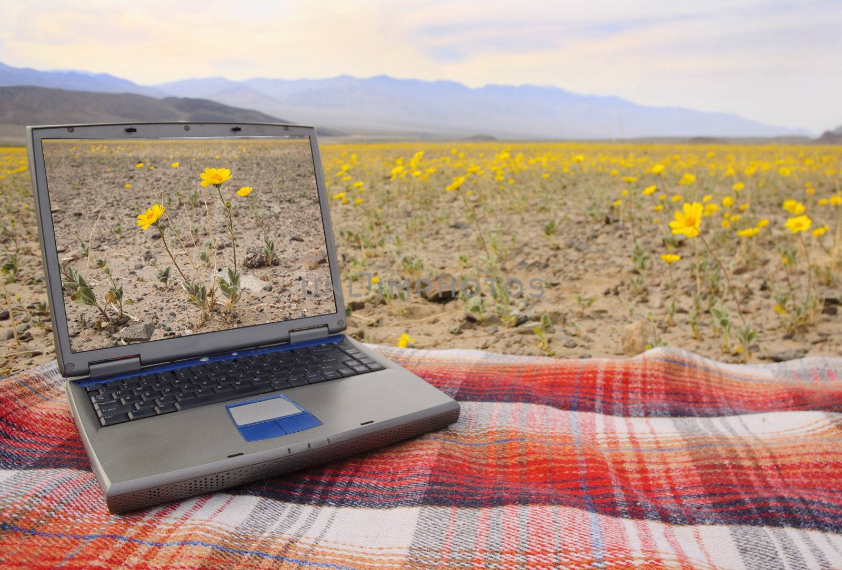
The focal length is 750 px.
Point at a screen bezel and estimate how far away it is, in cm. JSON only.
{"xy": [189, 341], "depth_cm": 75.2}
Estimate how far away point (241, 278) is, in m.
0.787
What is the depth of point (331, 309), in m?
0.836
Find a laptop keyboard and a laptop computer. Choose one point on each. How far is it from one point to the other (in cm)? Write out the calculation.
Laptop keyboard: at (226, 381), depth ≈ 70.7 cm
Laptop computer: at (206, 307), depth ≈ 76.9 cm
Offset across the image ≈ 7.7 cm
Depth offset = 76.9 - 70.7 = 6.2 cm
Total distance = √(offset across the image² + depth offset²) = √(7.7² + 6.2²) = 9.9 cm
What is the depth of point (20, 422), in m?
0.721
